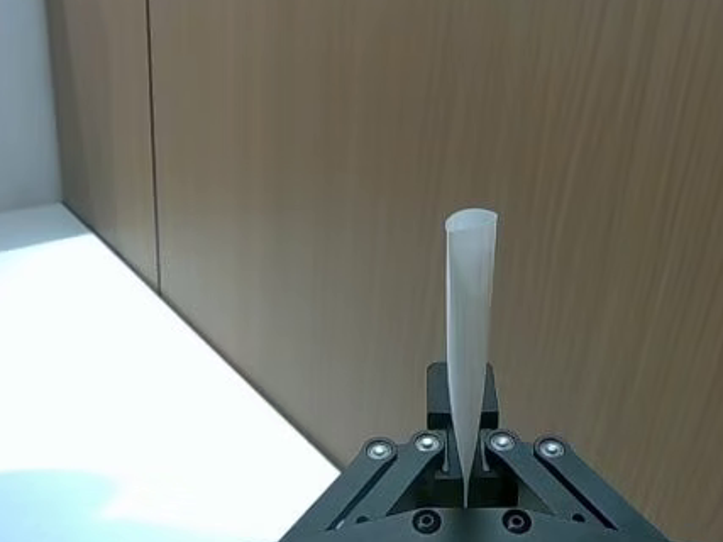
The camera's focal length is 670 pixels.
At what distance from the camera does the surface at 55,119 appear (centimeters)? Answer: Looks like 100.4 centimeters.
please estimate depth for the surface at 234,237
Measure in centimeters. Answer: Around 62.5 centimeters.
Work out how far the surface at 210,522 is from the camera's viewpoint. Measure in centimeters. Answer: Roughly 50.4 centimeters.
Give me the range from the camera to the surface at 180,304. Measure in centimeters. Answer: It's 76.5 centimeters away.
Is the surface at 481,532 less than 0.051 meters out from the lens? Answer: No.
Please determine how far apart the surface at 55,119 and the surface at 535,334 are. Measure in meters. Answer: roughly 0.883 meters
